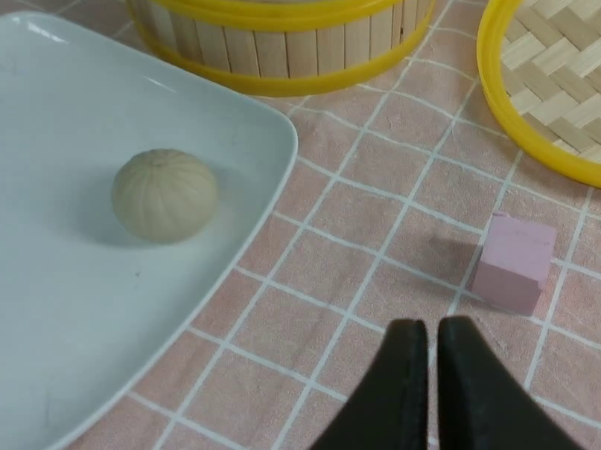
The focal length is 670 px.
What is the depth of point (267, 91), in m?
0.449
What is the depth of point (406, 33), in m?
0.467
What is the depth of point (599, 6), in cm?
48.8
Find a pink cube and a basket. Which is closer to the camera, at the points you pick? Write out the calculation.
Pink cube: pixel (511, 274), depth ≈ 33.6 cm
Basket: pixel (289, 19), depth ≈ 40.7 cm
Compare the depths: 33.6 < 40.7
Closer to the camera: pink cube
